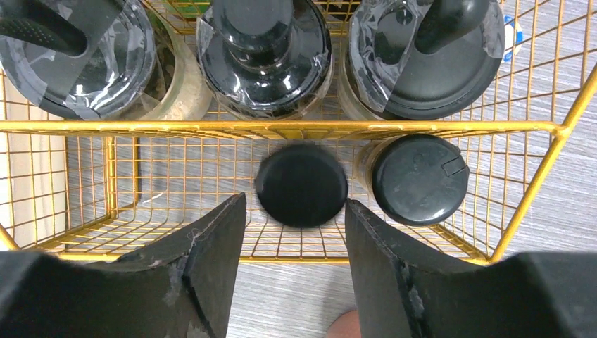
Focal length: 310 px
Query: If objects in the photo were listed from top to bottom, which of the dark bottle located at 264,42 or the small bottle located at 411,170 would come later?
Result: the small bottle
Query: In a mirror-image copy of this photo, is the dark bottle located at 264,42 to the right or left of the small bottle located at 411,170?
Result: right
Query: Ranked by vertical place in the image, with rank 1 nearest the top edge, which of the dark bottle located at 264,42 or the small bottle located at 411,170 has the higher-numbered rank?
Result: the small bottle
Query: Suppose the picture is rotated 180 degrees. Which side of the gripper would the small bottle located at 411,170 then be on, right or left?
Result: left
